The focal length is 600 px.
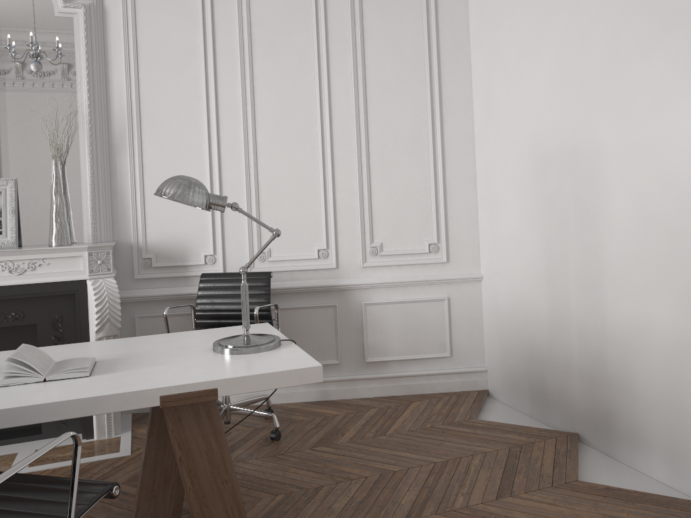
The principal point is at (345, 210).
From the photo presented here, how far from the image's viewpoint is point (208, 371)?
2035 millimetres

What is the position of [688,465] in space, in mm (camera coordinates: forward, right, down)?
(2603, 1498, 1114)

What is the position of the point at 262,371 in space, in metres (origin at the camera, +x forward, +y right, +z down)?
(2.00, -0.28, 0.54)

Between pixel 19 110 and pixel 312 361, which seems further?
pixel 19 110

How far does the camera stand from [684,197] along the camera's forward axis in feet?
8.40

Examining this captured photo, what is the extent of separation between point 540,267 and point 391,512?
167 cm

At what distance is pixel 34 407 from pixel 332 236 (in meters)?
2.46

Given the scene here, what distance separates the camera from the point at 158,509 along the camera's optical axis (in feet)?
7.38

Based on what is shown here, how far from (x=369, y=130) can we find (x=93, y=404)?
2.69 meters

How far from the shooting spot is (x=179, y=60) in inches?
157

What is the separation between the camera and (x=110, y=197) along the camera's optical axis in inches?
155

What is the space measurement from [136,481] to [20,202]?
6.22ft

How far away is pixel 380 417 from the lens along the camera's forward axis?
365 cm

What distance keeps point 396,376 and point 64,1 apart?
3269mm

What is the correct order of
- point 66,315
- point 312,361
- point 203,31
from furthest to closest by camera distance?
point 203,31, point 66,315, point 312,361

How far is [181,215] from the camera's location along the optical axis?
3.99 meters

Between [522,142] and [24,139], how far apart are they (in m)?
3.09

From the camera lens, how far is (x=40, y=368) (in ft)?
6.66

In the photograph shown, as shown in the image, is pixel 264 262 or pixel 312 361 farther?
pixel 264 262

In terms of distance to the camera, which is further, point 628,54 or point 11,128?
point 11,128

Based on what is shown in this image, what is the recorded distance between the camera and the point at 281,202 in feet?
13.2

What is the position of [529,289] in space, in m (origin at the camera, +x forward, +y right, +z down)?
(3.61, 1.11, 0.48)

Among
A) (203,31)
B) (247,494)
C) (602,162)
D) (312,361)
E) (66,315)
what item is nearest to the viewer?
(312,361)
